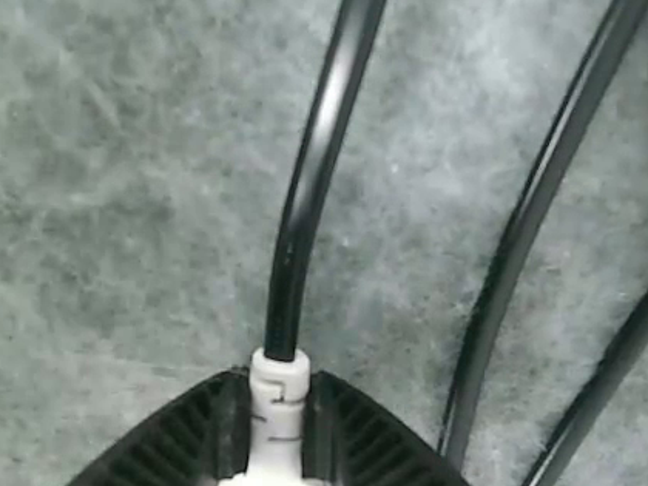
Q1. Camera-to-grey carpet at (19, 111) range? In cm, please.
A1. 11.9

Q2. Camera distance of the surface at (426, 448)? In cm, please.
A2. 10.6

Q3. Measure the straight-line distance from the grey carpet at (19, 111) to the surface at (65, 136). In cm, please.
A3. 0.8

